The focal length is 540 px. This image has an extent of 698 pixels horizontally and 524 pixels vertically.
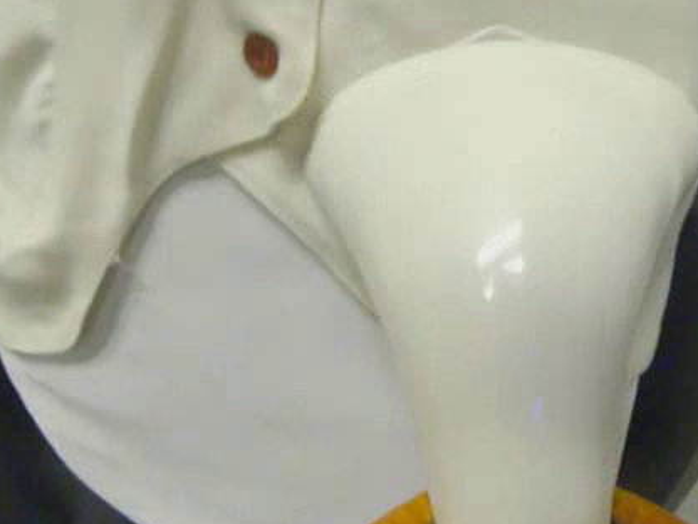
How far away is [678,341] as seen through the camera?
221 millimetres

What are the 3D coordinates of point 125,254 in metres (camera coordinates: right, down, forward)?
(-0.090, -0.003, 0.199)

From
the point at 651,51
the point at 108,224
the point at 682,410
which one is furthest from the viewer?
the point at 682,410

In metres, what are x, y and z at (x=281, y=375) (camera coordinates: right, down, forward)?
(-0.030, 0.052, 0.220)

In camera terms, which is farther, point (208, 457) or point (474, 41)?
point (208, 457)

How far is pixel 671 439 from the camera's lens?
24.7cm

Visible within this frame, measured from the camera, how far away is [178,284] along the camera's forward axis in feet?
0.664

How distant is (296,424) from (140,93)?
0.548ft

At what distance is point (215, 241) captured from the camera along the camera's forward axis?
0.190m

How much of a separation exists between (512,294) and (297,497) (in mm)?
230

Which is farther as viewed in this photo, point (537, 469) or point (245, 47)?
point (245, 47)

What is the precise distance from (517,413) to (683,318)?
0.167 metres

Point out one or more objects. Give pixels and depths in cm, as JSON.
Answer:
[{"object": "steamer", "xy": [504, 316], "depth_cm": 9.8}]

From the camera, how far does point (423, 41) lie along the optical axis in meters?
0.135

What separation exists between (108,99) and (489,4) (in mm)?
125

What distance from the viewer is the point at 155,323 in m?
0.215

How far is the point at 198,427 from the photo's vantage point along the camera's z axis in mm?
248

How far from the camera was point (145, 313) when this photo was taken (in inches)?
8.36
